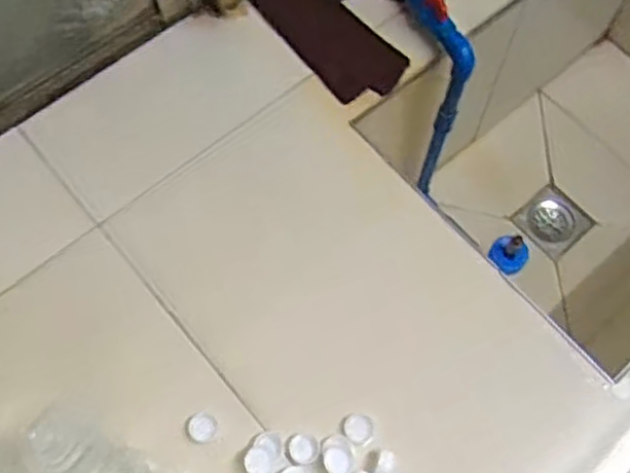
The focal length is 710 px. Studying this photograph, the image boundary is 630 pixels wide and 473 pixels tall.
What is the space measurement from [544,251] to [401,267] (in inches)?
18.68

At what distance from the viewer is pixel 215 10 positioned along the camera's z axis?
87.7 centimetres

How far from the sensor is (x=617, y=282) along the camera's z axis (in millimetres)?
1221

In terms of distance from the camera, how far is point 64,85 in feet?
2.726

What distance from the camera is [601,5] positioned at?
50.21 inches

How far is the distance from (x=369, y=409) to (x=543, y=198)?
0.564 meters

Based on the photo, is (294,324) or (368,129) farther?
(368,129)

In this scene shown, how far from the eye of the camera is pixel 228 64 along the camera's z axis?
867 millimetres

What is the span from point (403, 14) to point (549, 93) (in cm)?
50.7

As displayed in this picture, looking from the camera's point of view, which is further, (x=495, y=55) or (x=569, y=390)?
(x=495, y=55)

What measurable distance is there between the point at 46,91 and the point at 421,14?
0.450 metres

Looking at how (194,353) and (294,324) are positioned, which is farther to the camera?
(294,324)

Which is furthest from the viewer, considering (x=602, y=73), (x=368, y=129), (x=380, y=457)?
(x=602, y=73)

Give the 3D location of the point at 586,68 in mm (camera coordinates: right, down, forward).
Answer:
(490, -303, 1275)

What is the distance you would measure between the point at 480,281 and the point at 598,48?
2.411 ft

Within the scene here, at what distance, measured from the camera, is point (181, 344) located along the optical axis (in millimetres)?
710

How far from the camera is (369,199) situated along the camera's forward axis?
2.689 ft

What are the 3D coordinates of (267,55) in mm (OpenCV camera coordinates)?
(-58, -221, 866)

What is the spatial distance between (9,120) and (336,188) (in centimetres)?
37.8

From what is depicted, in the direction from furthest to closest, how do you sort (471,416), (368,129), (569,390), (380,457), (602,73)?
1. (602,73)
2. (368,129)
3. (471,416)
4. (569,390)
5. (380,457)

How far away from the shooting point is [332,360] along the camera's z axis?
86.7 cm

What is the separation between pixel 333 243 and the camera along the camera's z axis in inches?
33.49

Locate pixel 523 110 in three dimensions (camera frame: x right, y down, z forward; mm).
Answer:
(377, -228, 1278)
